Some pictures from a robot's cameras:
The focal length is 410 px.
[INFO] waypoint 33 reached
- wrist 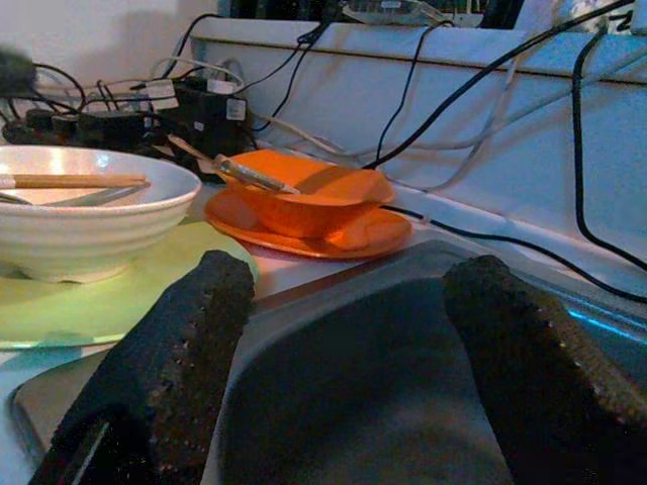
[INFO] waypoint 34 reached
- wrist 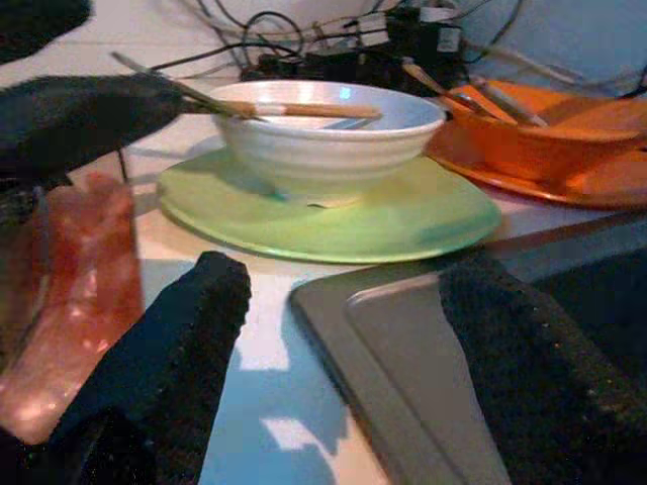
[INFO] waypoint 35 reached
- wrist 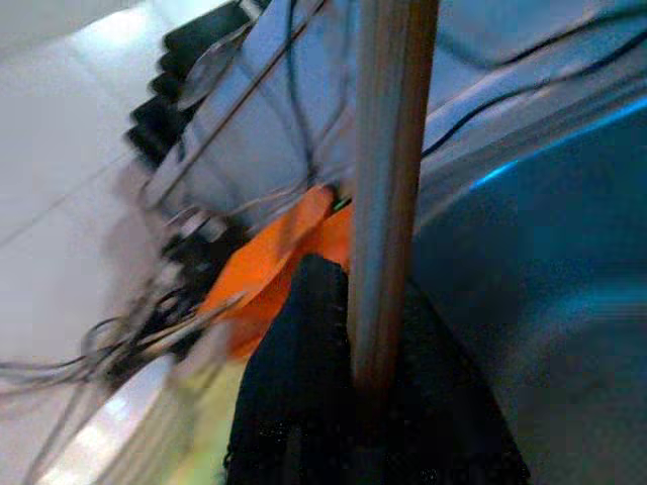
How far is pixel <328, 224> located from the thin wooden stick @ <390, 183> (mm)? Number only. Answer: 324
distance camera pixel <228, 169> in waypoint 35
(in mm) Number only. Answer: 657
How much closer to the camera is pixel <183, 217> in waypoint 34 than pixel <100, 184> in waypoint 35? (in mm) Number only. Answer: 601
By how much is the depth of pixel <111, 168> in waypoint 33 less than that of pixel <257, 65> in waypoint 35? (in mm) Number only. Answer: 138
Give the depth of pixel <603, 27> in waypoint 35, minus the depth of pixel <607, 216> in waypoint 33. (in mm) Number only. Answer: -101
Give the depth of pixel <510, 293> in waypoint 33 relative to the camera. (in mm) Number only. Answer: 77
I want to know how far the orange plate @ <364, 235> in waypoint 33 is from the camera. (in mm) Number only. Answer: 413
